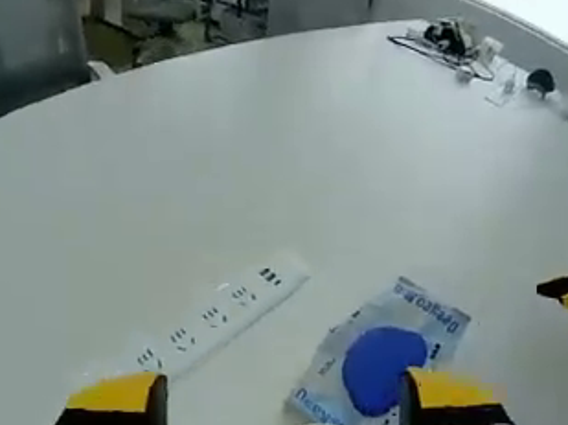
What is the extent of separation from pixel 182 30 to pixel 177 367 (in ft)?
9.053

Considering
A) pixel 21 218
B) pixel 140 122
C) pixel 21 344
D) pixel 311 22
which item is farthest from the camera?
pixel 311 22

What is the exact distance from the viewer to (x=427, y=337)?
391mm

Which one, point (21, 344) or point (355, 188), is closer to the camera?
point (21, 344)

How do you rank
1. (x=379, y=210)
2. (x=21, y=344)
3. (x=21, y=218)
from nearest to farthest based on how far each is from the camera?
(x=21, y=344)
(x=21, y=218)
(x=379, y=210)

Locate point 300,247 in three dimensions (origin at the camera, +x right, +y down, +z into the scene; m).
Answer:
(0.020, 0.043, 0.479)

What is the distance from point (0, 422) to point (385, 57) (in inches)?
47.20

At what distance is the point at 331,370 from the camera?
1.161 feet

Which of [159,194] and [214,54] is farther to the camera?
[214,54]

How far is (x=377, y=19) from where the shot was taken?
2.273m

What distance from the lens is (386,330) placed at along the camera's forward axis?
0.394 m

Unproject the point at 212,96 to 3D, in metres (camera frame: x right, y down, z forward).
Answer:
(-0.140, -0.226, 0.726)

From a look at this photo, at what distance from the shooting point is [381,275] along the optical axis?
18.32 inches

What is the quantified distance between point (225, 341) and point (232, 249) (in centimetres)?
12.2

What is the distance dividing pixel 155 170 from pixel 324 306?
31.1 centimetres

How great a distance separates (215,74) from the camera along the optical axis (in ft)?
2.641

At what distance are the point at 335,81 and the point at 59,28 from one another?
3.129ft

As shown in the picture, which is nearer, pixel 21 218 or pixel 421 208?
pixel 21 218

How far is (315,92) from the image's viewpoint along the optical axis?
804mm

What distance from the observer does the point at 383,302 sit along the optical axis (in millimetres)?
420

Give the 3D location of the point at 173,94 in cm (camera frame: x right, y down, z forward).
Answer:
(-21.6, -23.0, 71.5)

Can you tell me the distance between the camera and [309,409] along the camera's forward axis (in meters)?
0.309

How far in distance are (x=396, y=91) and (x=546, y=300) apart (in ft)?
2.013
